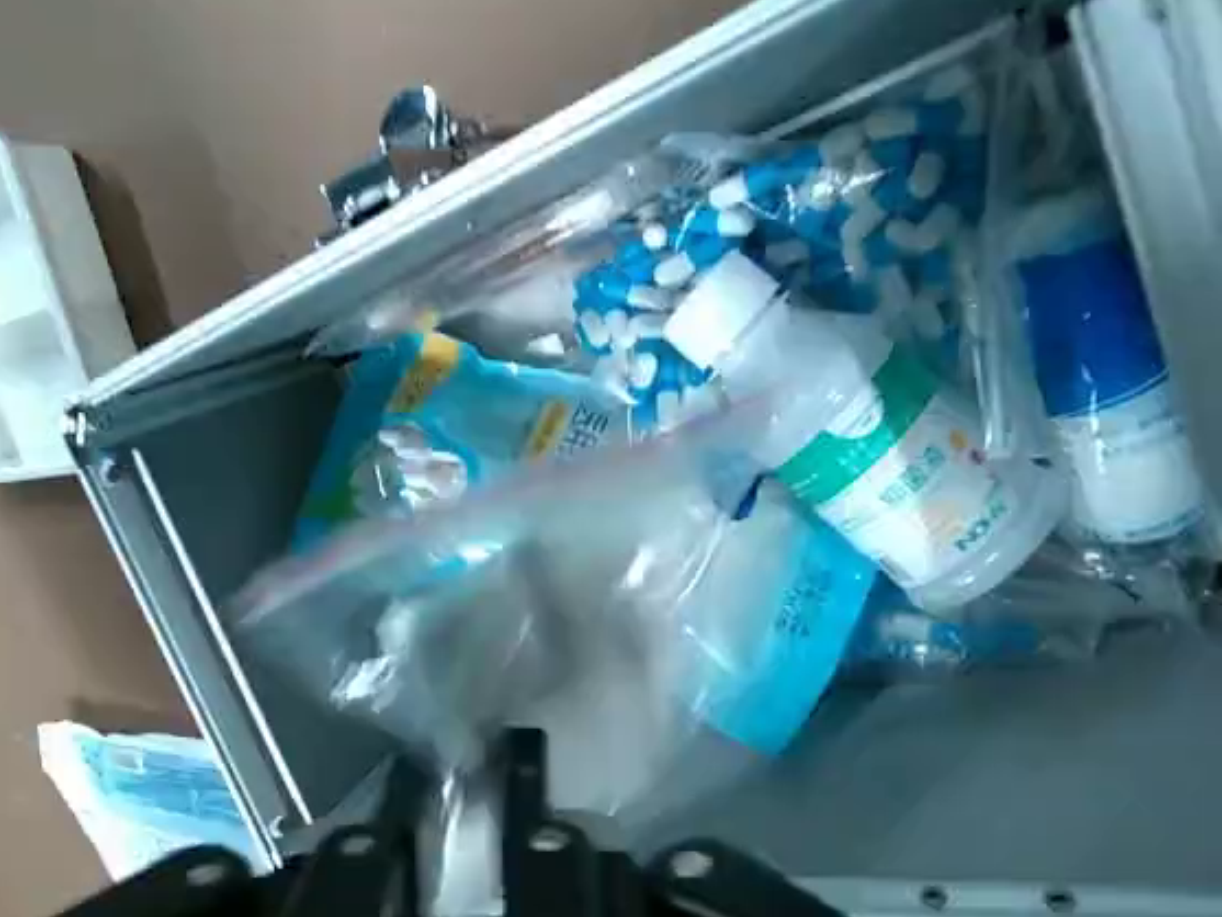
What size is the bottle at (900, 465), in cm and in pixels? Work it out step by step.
Actual size ≈ 10.0 cm
Edges: (694, 288), (1017, 565)
Size in pixels = √((1017 - 694)² + (565 - 288)²) = 426 px
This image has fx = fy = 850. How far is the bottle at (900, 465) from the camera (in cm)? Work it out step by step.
Distance from the camera = focal length · actual size / size in pixels = 850 · 10.0 / 426 = 20.0 cm
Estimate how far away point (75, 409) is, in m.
0.222
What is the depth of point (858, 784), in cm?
19.9
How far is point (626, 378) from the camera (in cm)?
24.3
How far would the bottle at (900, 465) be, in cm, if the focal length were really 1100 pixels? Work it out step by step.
Distance from the camera = focal length · actual size / size in pixels = 1100 · 10.0 / 426 = 25.8 cm
